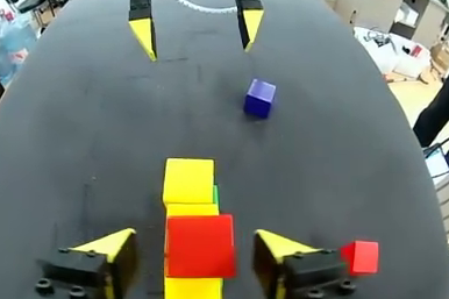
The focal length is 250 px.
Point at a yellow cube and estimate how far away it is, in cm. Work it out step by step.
Location: (189, 177)
Edges: (164, 181), (213, 181)
Size in the image = 213 - 164 = 49 px
Actual size: about 3.1 cm
Depth = focal length * actual size / size in the image = 250 * 3.1 / 49 = 15.8 cm
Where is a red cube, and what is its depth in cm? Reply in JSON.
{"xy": [199, 251], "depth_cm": 10.6}
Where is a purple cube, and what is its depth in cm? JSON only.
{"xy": [258, 100], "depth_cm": 27.2}
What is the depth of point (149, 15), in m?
0.205
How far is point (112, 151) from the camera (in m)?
0.271
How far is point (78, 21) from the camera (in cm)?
44.8
